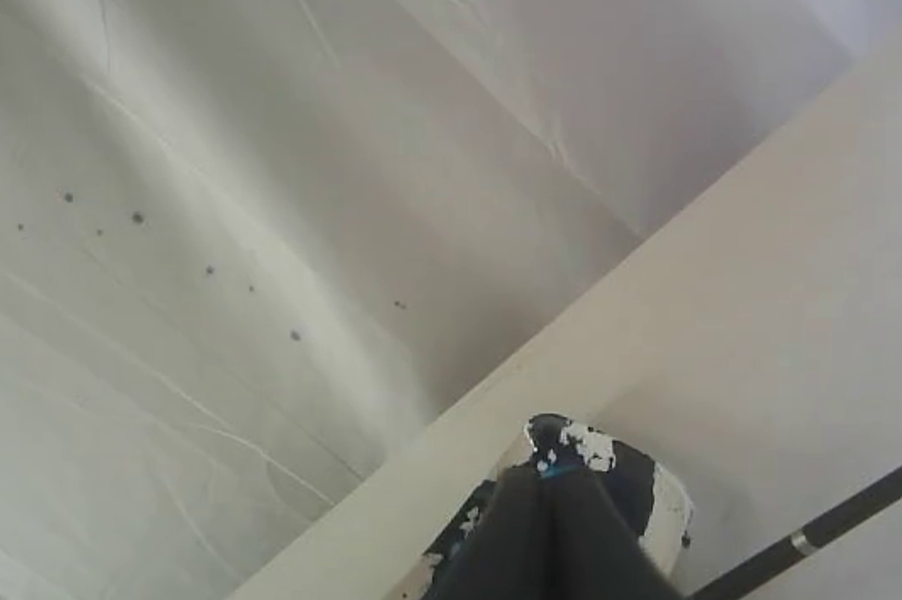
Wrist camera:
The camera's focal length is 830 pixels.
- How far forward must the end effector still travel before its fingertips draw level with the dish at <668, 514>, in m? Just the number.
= 0.251
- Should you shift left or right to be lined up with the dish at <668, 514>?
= right
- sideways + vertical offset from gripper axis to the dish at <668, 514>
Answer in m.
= right 0.069, down 0.166
